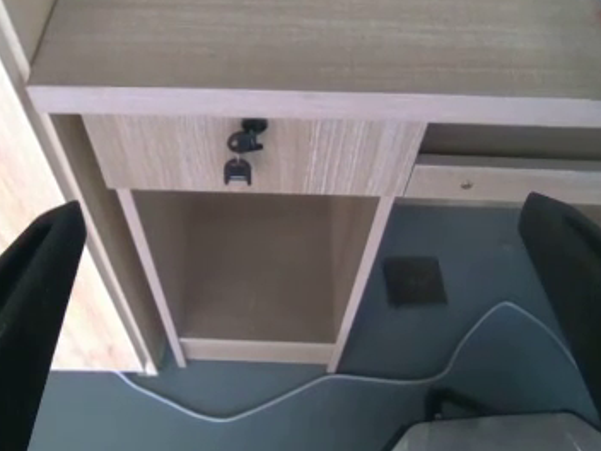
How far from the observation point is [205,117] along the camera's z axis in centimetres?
46.7

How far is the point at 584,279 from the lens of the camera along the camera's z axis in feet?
0.364

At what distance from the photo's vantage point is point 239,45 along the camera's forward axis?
0.457 meters

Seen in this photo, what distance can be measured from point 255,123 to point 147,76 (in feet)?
0.318

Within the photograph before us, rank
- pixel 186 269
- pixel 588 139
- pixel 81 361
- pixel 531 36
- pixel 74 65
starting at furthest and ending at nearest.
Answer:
pixel 186 269, pixel 81 361, pixel 588 139, pixel 531 36, pixel 74 65

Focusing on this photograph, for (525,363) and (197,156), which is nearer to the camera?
(197,156)

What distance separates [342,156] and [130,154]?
7.59 inches

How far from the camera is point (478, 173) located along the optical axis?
1.796ft

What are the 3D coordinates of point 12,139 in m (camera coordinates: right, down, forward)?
(-0.247, -0.074, 0.462)

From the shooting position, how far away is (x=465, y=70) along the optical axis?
18.21 inches

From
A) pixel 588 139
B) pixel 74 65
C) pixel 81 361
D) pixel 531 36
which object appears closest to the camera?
pixel 74 65

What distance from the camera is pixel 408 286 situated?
3.755 ft

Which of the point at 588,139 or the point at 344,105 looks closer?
the point at 344,105

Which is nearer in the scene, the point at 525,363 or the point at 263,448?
the point at 263,448

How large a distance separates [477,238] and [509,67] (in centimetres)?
79.6

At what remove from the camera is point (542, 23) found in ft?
1.652

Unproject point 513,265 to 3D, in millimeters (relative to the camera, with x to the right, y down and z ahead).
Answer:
(430, 85, 1192)

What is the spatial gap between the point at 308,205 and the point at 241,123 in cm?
61.9

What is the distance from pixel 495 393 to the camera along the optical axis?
104.1 cm

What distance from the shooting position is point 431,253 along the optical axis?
1192 mm

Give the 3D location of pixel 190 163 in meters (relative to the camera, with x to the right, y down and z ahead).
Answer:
(-0.103, -0.057, 0.516)

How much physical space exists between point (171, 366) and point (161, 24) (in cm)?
71.0

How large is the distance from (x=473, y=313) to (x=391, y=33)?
77.0 centimetres
